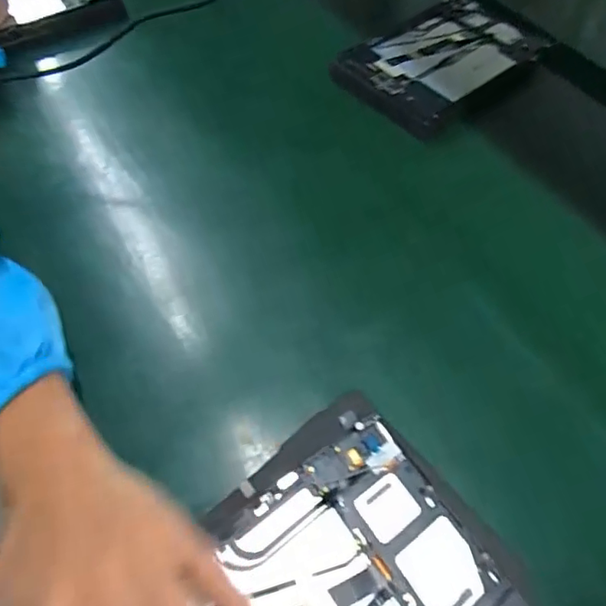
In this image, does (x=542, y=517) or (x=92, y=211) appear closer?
(x=542, y=517)

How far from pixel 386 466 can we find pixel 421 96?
0.40m

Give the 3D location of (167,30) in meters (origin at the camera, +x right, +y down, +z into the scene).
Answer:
(-0.190, -0.383, 0.680)

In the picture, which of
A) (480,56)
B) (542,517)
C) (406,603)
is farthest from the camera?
(480,56)

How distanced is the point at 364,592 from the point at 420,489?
0.219 ft

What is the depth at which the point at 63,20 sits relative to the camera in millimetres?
601

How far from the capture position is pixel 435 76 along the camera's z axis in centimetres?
56.2

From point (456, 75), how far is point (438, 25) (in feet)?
0.32

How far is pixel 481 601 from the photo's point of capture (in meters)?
0.31

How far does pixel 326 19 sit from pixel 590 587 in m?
0.83

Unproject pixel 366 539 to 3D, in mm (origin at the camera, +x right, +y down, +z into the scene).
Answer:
(39, 139, 322)

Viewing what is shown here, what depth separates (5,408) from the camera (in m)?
0.32

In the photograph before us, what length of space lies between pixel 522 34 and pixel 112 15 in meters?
0.52

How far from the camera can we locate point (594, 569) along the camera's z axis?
1.364 feet

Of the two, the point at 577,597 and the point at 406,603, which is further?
the point at 577,597

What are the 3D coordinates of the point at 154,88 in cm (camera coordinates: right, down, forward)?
(-20.3, -29.6, 67.3)

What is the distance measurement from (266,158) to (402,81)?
18.2cm

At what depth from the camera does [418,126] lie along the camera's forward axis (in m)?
0.52

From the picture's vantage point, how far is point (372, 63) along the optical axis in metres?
0.56

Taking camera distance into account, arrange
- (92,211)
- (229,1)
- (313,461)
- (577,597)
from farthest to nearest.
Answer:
(229,1)
(92,211)
(577,597)
(313,461)

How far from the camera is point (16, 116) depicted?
0.52 meters

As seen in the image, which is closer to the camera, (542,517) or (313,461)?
(313,461)

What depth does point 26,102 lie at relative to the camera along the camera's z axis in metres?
0.51
